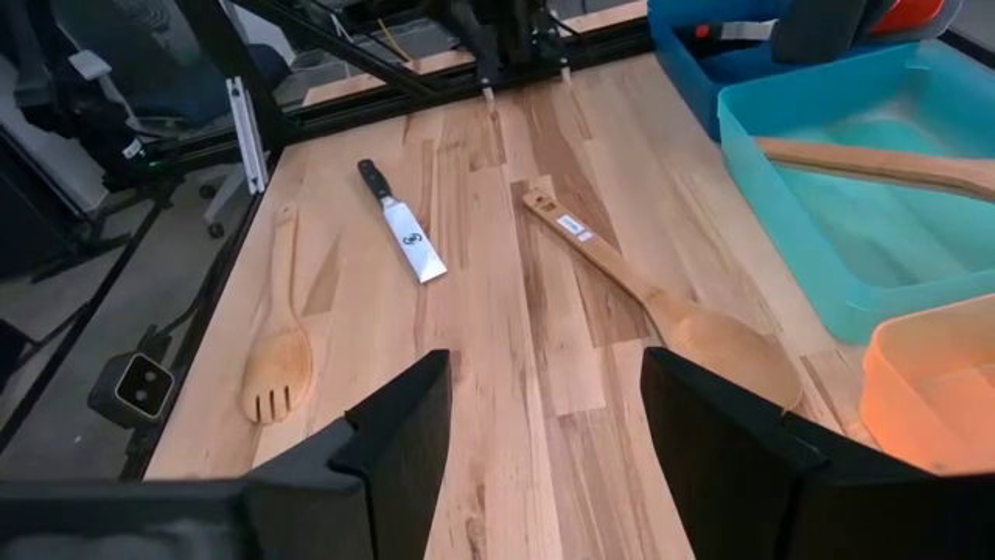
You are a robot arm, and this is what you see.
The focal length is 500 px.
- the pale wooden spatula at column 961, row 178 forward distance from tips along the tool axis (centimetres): 24
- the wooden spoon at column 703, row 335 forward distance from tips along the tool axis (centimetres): 22
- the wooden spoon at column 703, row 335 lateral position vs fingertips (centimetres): right by 13
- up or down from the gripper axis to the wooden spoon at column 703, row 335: down
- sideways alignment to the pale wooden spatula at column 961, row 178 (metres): right by 0.29
